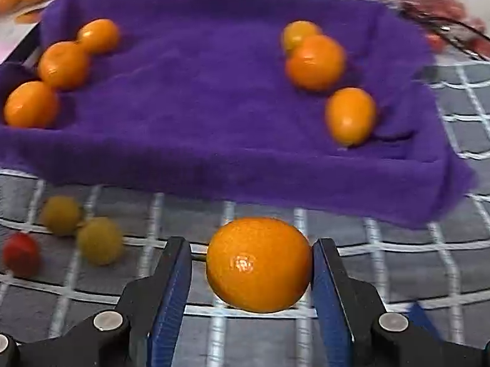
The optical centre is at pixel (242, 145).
Compute the position of the kumquat relative to the camera in cm. Axis convention: x right, y down, z forward.
(6.4, -2.3, 24.2)
I need the 3D location of the mandarin in the camera's coordinate frame (x right, y down, z forward). What is it in cm?
(0.3, 3.2, 10.5)
